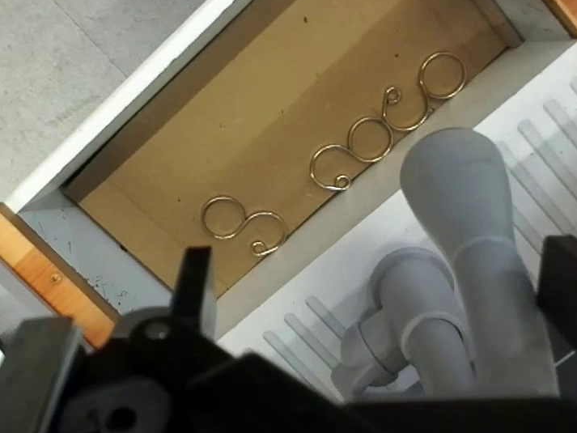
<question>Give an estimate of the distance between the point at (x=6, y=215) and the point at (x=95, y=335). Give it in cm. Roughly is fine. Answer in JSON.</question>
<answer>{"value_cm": 9}</answer>
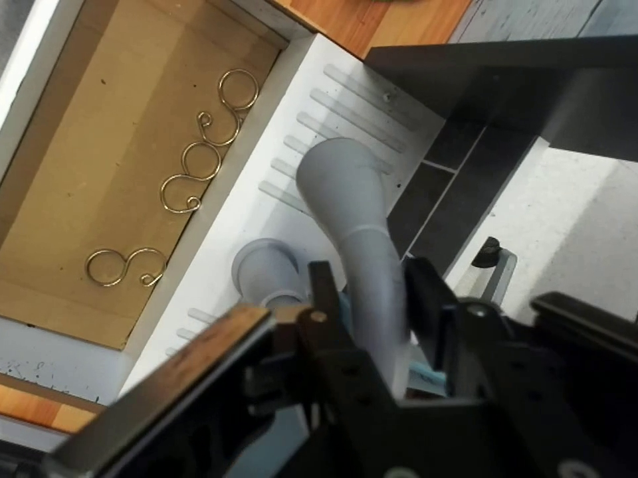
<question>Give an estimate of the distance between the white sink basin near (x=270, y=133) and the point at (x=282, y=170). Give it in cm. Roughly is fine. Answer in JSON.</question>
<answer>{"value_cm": 3}</answer>
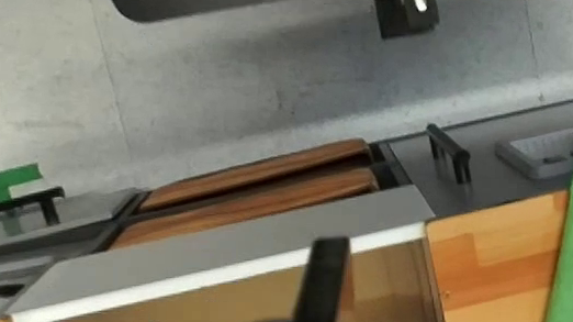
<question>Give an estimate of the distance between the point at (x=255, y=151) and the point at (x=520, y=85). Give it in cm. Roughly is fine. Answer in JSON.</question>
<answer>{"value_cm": 40}</answer>
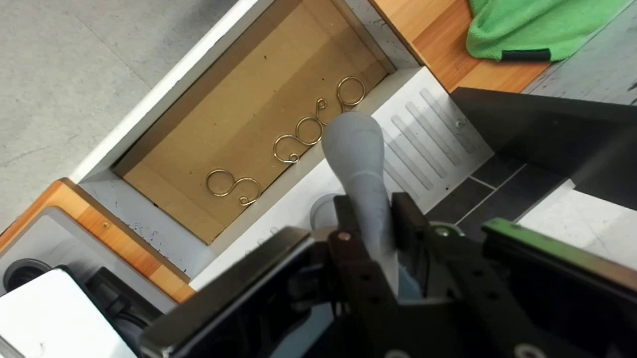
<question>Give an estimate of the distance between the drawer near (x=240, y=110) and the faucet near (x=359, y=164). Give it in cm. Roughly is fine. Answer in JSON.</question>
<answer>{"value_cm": 28}</answer>
